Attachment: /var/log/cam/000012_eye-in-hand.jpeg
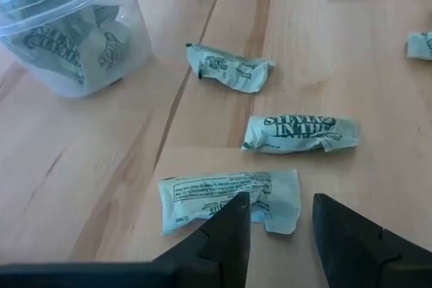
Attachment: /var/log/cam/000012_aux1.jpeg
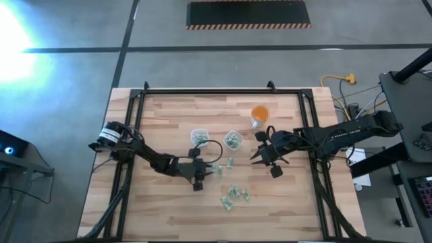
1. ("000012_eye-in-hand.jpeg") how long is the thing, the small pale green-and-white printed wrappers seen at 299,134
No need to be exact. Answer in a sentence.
That's around 5 cm.
